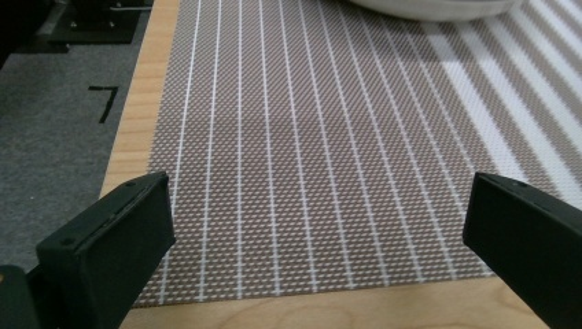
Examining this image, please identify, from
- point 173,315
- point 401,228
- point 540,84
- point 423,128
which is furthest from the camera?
point 540,84

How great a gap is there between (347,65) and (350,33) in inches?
1.15

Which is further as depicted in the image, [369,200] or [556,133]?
[556,133]

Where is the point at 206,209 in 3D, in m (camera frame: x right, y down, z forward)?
(-0.033, 0.017, 0.116)

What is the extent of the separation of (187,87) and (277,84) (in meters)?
0.046

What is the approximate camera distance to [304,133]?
0.138 meters

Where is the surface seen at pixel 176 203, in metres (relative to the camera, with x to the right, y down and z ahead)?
(-0.045, 0.015, 0.117)

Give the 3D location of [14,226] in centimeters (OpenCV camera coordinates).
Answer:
(-70.6, 15.9, 75.5)

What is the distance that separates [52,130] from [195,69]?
1.020 m

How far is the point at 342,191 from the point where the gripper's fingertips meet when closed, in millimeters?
16

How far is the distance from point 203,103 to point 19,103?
3.881ft

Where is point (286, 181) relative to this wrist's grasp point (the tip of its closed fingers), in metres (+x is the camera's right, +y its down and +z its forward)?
(-0.012, 0.000, 0.011)

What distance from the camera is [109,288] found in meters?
0.060

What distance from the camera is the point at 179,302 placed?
0.323 ft

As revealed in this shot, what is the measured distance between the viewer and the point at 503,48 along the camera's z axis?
0.181 meters

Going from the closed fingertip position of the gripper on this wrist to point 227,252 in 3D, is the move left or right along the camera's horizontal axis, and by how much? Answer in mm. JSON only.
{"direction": "left", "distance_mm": 33}

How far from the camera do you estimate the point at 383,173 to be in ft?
0.424

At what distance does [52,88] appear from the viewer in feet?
3.280

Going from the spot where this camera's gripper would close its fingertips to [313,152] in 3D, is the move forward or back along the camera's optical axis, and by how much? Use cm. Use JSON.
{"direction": "forward", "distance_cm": 2.0}

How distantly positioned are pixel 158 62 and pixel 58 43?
1.311 m

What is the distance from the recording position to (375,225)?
0.382 feet

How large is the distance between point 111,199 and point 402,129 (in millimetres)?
123

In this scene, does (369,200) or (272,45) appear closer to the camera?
(369,200)

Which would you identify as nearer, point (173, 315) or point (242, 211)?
point (173, 315)

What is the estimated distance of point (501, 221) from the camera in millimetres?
72

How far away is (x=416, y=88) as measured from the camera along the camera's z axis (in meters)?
0.158

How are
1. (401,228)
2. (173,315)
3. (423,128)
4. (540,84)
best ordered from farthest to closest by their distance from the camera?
(540,84)
(423,128)
(401,228)
(173,315)
